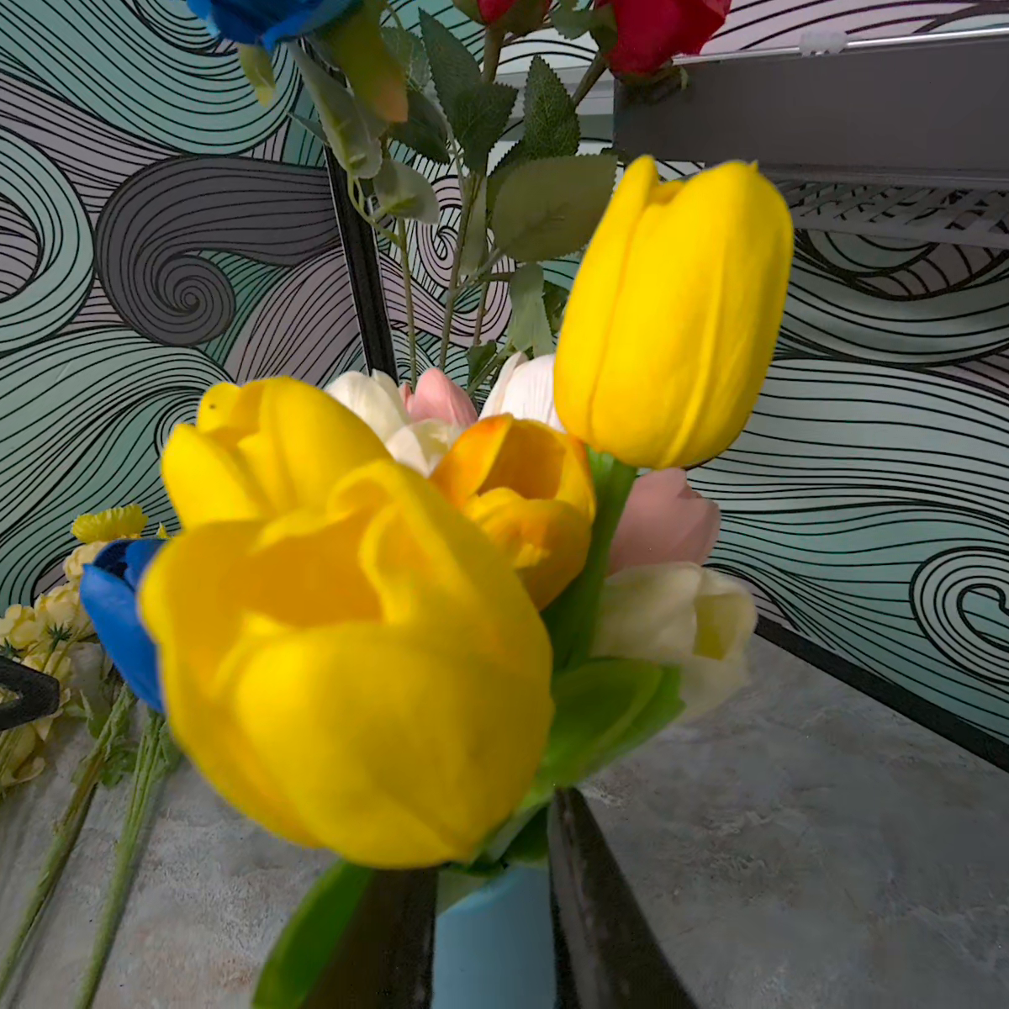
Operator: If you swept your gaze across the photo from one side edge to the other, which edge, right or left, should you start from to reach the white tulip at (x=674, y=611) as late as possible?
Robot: left
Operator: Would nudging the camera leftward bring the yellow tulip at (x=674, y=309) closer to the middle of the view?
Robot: no
